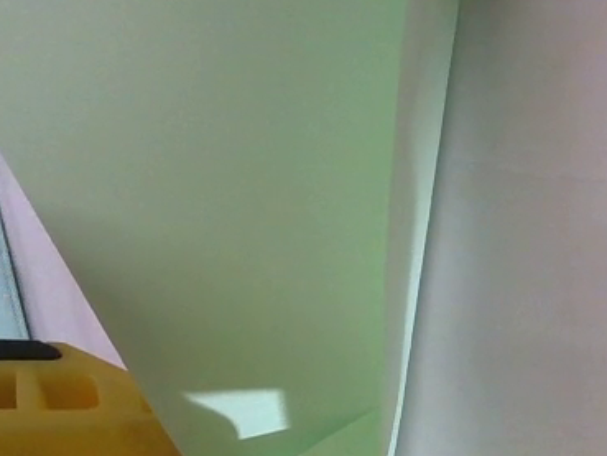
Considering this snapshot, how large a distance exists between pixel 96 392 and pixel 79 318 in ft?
0.605

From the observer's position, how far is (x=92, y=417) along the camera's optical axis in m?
0.111

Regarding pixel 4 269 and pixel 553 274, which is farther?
pixel 4 269

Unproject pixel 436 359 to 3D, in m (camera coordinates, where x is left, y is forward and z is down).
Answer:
(-0.022, 0.104, 0.022)

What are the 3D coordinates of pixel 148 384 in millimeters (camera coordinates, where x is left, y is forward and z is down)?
(24, 104, 25)

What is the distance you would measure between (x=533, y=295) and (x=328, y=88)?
0.130 feet

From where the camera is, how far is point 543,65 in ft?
0.253

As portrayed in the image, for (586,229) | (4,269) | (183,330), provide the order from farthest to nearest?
(4,269) → (183,330) → (586,229)

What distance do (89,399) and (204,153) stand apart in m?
0.057

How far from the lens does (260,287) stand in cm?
9.8

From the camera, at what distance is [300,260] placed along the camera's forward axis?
0.096m

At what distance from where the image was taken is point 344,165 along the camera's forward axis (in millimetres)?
91

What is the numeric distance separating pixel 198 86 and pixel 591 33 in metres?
0.051

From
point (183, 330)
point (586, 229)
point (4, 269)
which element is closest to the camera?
point (586, 229)

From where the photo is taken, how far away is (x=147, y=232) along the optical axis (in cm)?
9.7

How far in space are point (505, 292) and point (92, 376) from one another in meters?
0.077

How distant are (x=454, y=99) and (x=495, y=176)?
0.040 feet

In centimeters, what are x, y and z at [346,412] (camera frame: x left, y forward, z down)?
(-0.7, 10.3, 3.0)

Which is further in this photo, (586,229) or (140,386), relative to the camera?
(140,386)

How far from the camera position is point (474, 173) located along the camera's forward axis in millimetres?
90

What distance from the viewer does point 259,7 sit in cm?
8.9

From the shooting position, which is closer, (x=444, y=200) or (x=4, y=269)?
(x=444, y=200)

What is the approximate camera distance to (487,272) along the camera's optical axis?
9.1 centimetres
